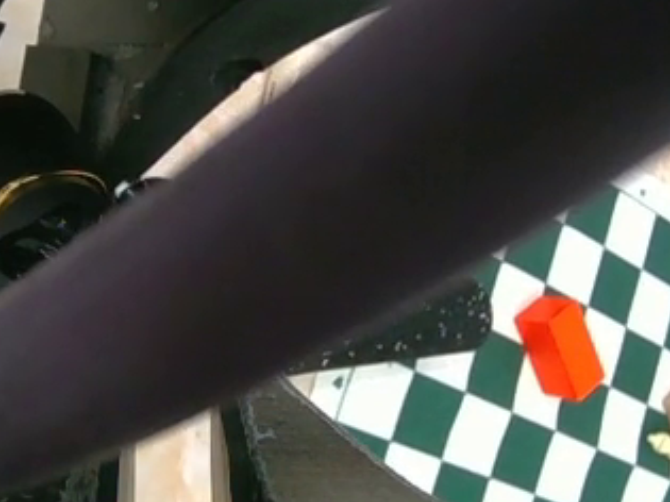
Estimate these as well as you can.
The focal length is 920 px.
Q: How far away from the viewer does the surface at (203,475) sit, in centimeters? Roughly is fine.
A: About 41 cm from the camera.
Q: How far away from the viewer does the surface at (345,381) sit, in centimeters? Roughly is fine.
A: About 46 cm from the camera.
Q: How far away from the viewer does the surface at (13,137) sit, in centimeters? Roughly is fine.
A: About 14 cm from the camera.
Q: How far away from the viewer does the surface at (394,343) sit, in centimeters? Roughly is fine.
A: About 43 cm from the camera.
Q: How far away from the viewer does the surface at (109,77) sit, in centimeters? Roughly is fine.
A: About 16 cm from the camera.
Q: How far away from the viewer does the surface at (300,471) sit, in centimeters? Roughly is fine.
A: About 8 cm from the camera.
